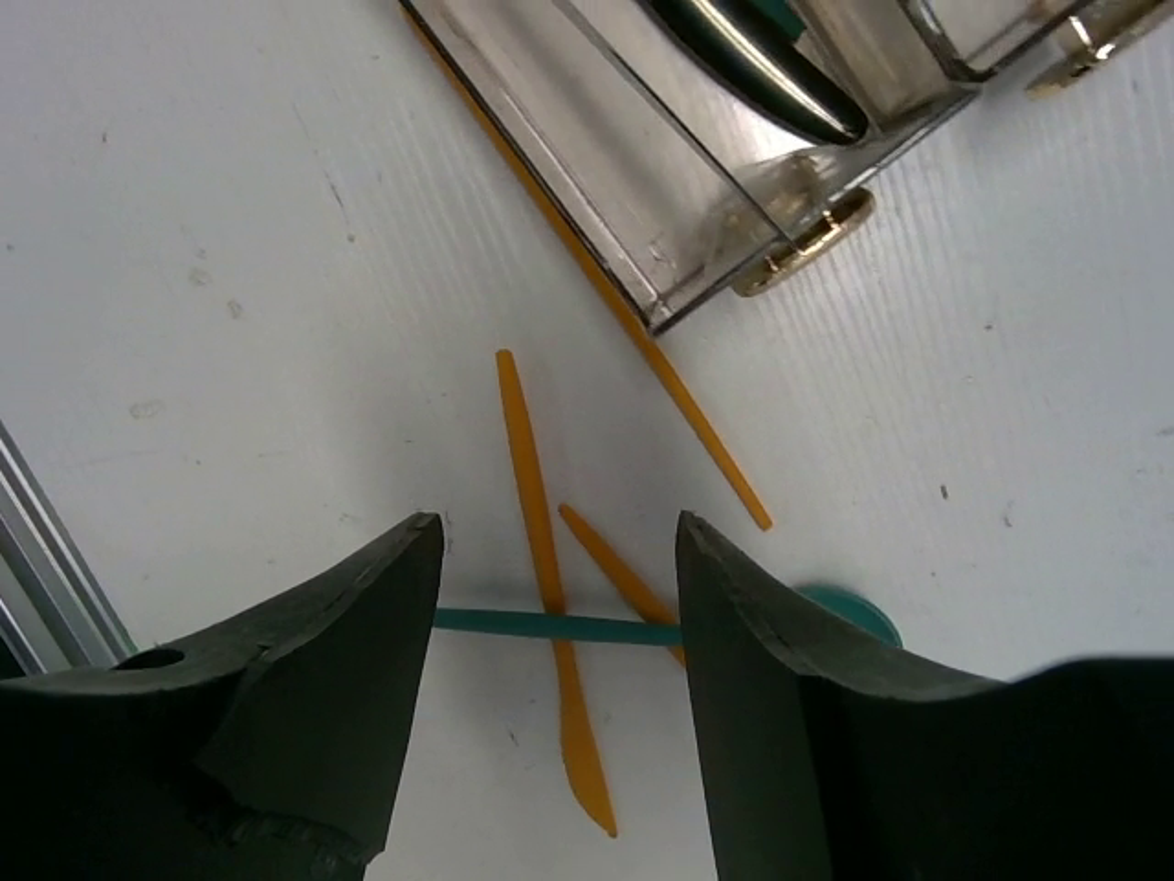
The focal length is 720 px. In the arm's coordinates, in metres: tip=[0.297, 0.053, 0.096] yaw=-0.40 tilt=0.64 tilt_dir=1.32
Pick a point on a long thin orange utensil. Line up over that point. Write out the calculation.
Long thin orange utensil: at (591, 270)
Going straight down, the gripper lands at: (597, 436)
Error right in the image: about -0.003 m
Error up in the image: about 0.051 m
Image right, in the arm's axes = (cos(yaw), sin(yaw)) = (cos(-0.40), sin(-0.40)) = (0.921, -0.389)
Image up, in the arm's axes = (-sin(yaw), cos(yaw)) = (0.389, 0.921)
Move = error right * image right + error up * image up = -0.003 * (0.921, -0.389) + 0.051 * (0.389, 0.921) = (0.017, 0.048) m
Goal = tip + move = (0.297, 0.053) + (0.017, 0.048) = (0.314, 0.101) m
Distance to move = sqrt(0.017^2 + 0.048^2) = 0.051 m
Lined up already (within 0.02 m)? 0.051 >= 0.02, so no
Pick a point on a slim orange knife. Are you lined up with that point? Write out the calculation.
Slim orange knife: at (536, 498)
Going straight down, the gripper lands at: (597, 436)
Error right in the image: about -0.020 m
Error up in the image: about -0.022 m
Image right, in the arm's axes = (cos(yaw), sin(yaw)) = (cos(-0.40), sin(-0.40)) = (0.921, -0.389)
Image up, in the arm's axes = (-sin(yaw), cos(yaw)) = (0.389, 0.921)
Move = error right * image right + error up * image up = -0.020 * (0.921, -0.389) + (-0.022) * (0.389, 0.921) = (-0.027, -0.012) m
Goal = tip + move = (0.297, 0.053) + (-0.027, -0.012) = (0.270, 0.041) m
Distance to move = sqrt((-0.027)^2 + (-0.012)^2) = 0.030 m
Lined up (within 0.02 m)? 0.030 >= 0.02, so no
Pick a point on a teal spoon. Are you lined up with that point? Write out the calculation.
Teal spoon: at (487, 626)
Going straight down, the gripper lands at: (597, 436)
Error right in the image: about -0.036 m
Error up in the image: about -0.065 m
Image right, in the arm's axes = (cos(yaw), sin(yaw)) = (cos(-0.40), sin(-0.40)) = (0.921, -0.389)
Image up, in the arm's axes = (-sin(yaw), cos(yaw)) = (0.389, 0.921)
Move = error right * image right + error up * image up = -0.036 * (0.921, -0.389) + (-0.065) * (0.389, 0.921) = (-0.058, -0.046) m
Goal = tip + move = (0.297, 0.053) + (-0.058, -0.046) = (0.239, 0.007) m
Distance to move = sqrt((-0.058)^2 + (-0.046)^2) = 0.074 m
Lined up (within 0.02 m)? 0.074 >= 0.02, so no
